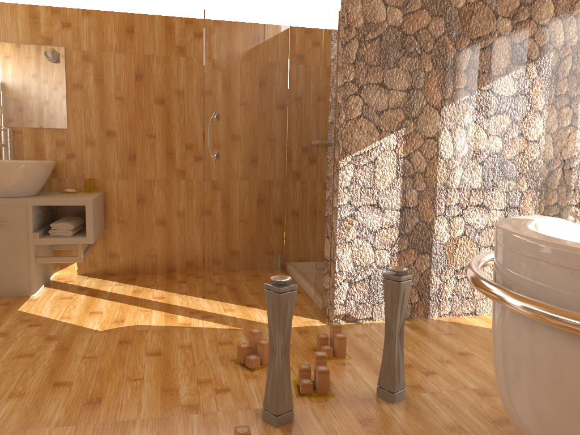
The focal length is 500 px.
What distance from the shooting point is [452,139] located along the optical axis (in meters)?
2.57

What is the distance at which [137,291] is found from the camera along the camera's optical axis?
121 inches

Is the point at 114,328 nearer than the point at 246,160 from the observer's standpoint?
Yes

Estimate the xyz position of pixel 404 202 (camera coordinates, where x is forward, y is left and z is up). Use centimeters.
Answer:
(256, -58, 8)

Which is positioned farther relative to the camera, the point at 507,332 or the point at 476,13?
the point at 476,13

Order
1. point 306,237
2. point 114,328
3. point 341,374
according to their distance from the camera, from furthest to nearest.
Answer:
point 306,237 > point 114,328 > point 341,374

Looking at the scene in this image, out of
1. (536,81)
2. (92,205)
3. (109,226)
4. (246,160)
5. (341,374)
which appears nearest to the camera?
(341,374)

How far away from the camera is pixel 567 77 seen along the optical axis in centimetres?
267

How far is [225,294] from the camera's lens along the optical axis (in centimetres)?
305

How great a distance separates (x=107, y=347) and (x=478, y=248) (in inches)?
75.5

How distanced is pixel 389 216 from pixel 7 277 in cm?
218

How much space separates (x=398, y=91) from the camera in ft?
8.10

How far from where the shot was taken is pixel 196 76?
136 inches

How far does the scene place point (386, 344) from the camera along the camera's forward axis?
1797mm

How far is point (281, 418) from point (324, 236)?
1147 millimetres

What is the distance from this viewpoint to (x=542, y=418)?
3.80ft

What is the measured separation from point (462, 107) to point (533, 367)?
5.56 feet

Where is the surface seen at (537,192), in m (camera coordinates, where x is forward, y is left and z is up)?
(2.73, -1.35, 0.13)

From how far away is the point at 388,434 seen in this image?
1582mm

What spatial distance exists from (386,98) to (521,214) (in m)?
1.00

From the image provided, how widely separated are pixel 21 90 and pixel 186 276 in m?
1.60

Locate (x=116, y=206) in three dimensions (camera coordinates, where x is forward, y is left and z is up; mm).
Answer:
(3441, 1189, 76)
